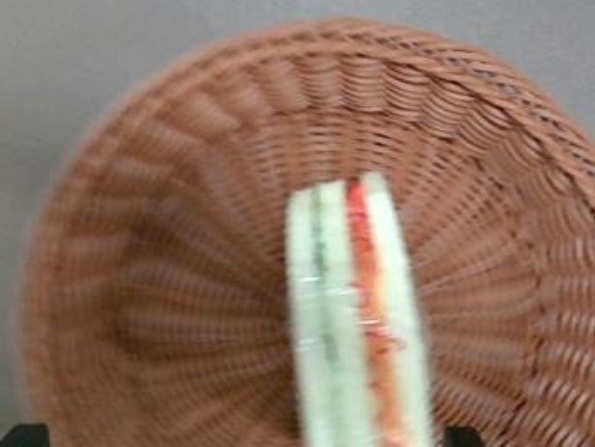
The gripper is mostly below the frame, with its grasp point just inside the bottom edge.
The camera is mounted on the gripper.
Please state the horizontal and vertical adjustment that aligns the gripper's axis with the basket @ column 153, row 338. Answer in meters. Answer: 0.064 meters to the left, 0.039 meters down
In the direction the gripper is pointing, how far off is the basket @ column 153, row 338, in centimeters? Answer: approximately 18.2 centimeters
